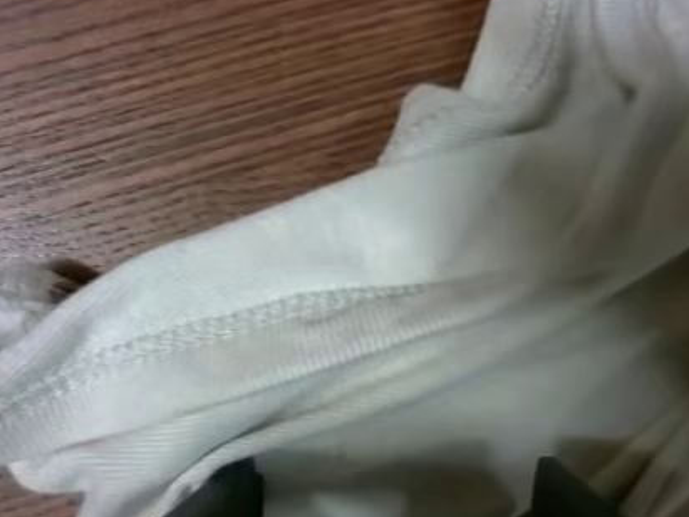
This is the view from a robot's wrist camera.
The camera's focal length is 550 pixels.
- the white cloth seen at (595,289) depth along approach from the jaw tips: 27 millimeters
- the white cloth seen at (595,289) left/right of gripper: right
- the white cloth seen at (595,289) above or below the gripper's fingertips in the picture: above
